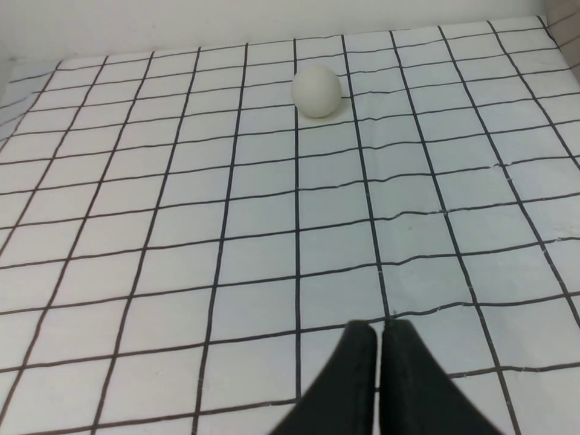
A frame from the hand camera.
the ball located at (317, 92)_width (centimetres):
4
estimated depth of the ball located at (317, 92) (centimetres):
42
